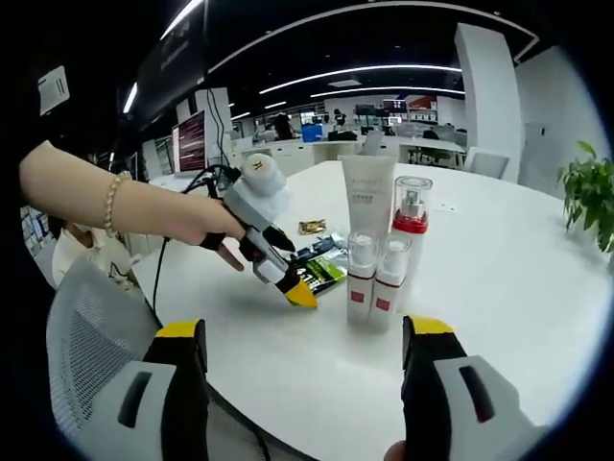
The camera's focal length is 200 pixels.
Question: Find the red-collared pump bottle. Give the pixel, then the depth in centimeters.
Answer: (411, 216), 18.5 cm

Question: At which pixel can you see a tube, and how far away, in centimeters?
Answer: (367, 196), 21.4 cm

